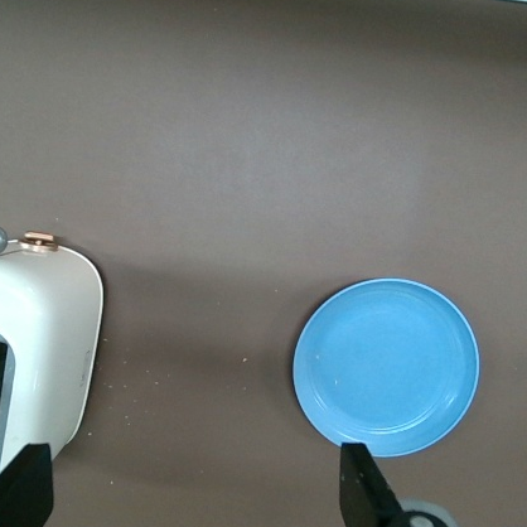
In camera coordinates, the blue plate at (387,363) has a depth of 539 mm.
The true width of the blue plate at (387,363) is 200 mm.
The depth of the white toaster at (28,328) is 380 mm.
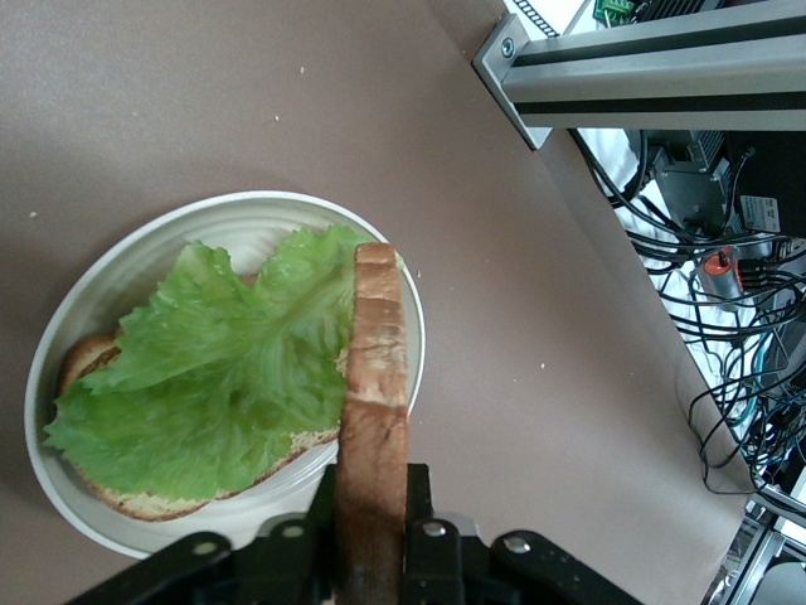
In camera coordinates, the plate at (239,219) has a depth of 230 mm.
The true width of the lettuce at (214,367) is 91 mm.
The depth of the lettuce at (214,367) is 209 mm.
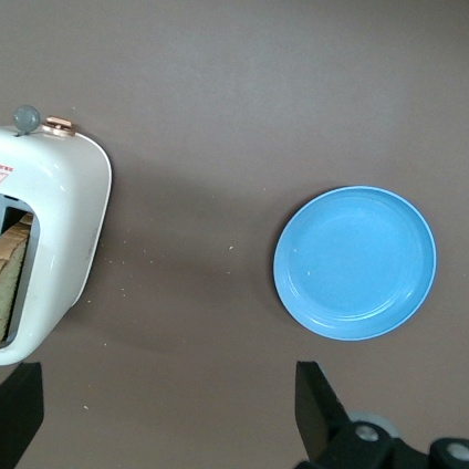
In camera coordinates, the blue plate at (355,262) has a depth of 541 mm.
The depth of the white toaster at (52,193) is 371 mm.
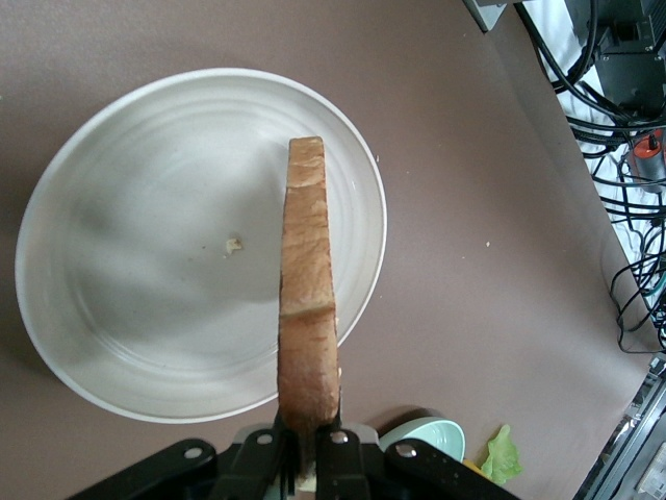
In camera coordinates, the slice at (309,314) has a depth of 124 mm.
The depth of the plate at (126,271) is 203 mm.
